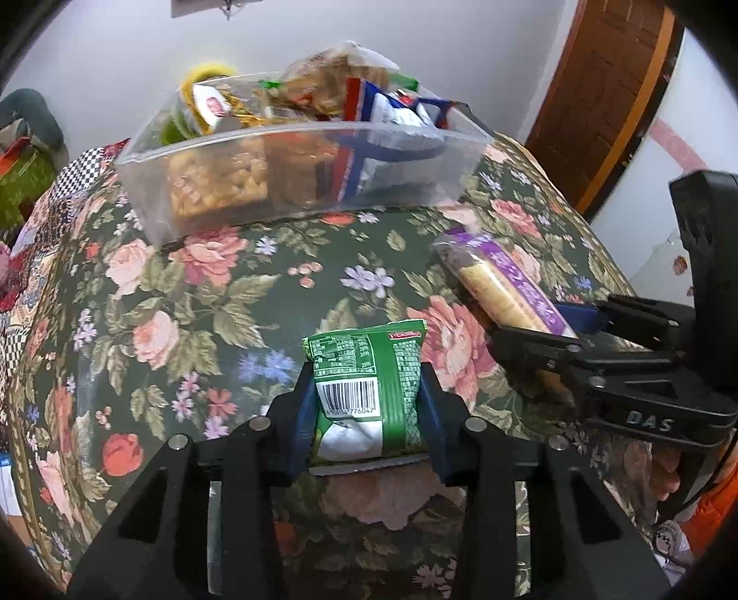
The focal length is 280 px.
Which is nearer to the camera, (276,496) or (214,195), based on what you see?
(276,496)

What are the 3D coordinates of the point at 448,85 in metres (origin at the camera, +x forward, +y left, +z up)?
(1.285, -0.463, 1.259)

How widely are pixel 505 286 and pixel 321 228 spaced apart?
12.0cm

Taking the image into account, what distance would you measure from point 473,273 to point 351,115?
4.99 inches

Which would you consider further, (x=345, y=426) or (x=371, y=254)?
(x=371, y=254)

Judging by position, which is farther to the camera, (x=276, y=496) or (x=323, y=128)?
(x=323, y=128)

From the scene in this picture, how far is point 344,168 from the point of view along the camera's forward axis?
0.547ft

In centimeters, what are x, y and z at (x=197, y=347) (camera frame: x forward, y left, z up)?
(12.6, 8.9, -2.5)

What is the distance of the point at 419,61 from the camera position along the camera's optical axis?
1.112 meters

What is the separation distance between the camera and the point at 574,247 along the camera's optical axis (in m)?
0.232

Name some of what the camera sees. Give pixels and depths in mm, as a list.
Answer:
- green packet (366, 369): 104 mm

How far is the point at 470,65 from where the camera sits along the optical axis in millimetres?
1178

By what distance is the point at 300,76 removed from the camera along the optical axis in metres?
0.136

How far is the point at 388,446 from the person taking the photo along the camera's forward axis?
0.094 m

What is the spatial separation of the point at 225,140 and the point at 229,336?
0.103m

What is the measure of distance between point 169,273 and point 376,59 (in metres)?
0.195

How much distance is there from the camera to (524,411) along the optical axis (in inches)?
5.16

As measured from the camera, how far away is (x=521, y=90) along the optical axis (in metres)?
1.382
